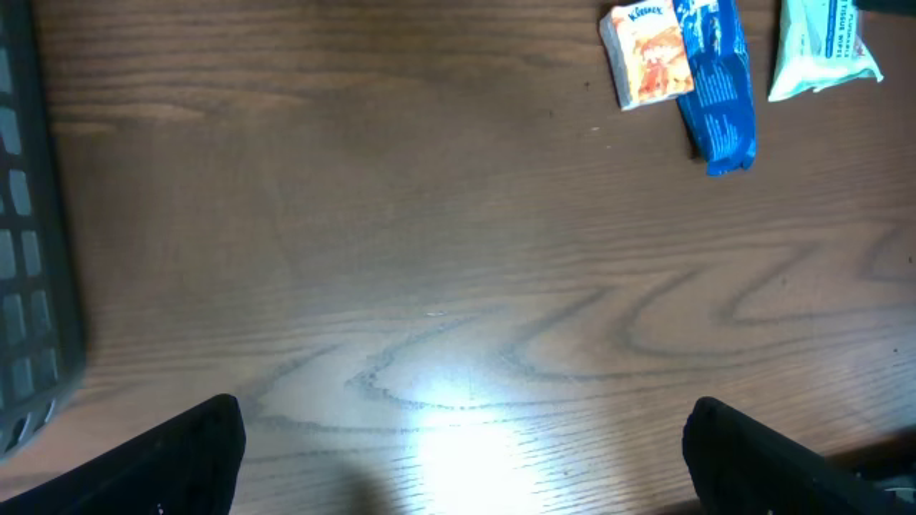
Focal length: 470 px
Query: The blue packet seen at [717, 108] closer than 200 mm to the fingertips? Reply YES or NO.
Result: NO
